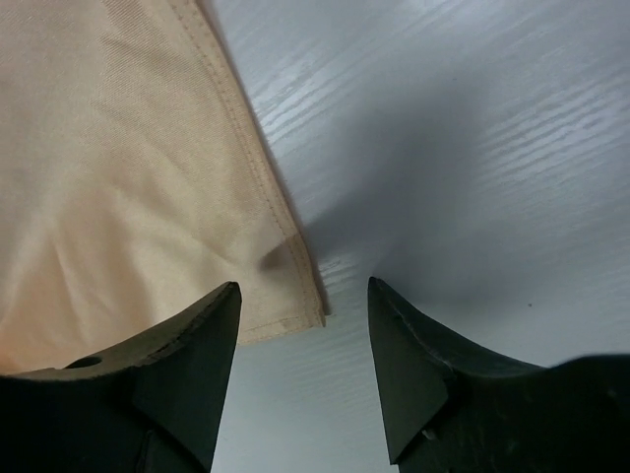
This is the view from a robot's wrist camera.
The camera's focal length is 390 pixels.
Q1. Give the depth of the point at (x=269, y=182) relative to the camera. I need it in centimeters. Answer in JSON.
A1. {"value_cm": 14.3}

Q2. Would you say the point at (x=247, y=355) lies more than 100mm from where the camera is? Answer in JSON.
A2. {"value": true}

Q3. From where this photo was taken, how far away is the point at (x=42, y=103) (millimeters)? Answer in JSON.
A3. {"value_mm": 154}

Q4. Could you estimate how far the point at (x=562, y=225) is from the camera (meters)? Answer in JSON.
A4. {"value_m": 0.123}

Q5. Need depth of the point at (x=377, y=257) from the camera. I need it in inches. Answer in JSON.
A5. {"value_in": 5.7}

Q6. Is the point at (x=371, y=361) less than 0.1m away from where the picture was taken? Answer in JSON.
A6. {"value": false}

